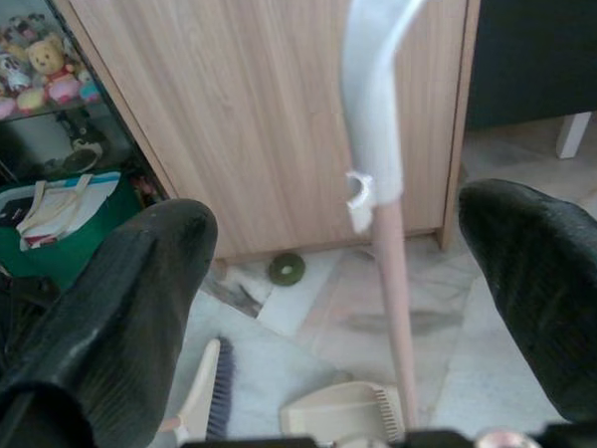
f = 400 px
- measured depth of pixel (132, 271): 6.5 cm.
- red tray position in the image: Not in view.
- dist pixel (441, 9) to pixel (208, 151): 44.9 cm.
- upright handle pixel: (388, 255)
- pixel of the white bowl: No white bowl in view.
